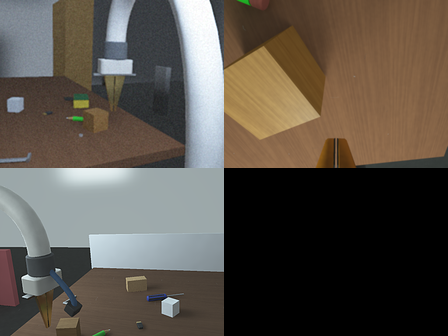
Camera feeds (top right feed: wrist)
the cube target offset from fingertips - left: 37 millimetres, up: 41 millimetres, forward: 6 millimetres
